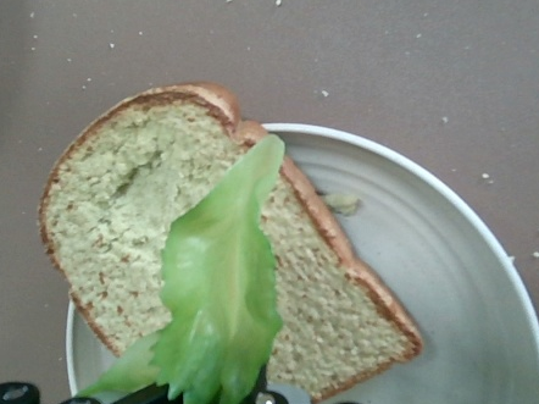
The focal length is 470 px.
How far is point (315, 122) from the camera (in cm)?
20.3
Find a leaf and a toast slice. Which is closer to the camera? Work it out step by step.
Leaf: pixel (212, 349), depth ≈ 13.0 cm
Toast slice: pixel (156, 151), depth ≈ 17.7 cm
Depths: 13.0 < 17.7
Closer: leaf
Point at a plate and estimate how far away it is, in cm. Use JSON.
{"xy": [473, 396], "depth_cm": 17.5}
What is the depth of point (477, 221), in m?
0.16
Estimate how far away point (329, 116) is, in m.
0.20
